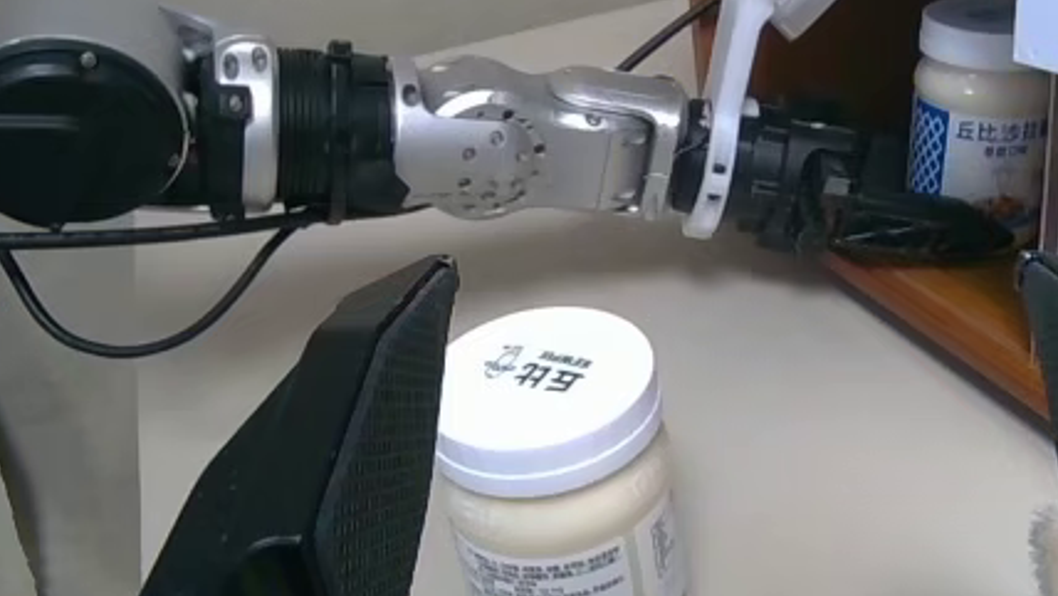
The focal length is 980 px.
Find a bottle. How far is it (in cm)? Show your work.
Pixel: (554, 456)
Edge pixels: (453, 530), (670, 495)
Size in the image = √((670 − 453)² + (530 − 495)²) = 220 px
Real size ≈ 5.0 cm
Depth = focal length × real size ÷ size in the image = 980 × 5.0 ÷ 220 = 22.3 cm
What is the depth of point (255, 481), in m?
0.071
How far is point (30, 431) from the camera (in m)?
1.025
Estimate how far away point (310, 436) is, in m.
0.075
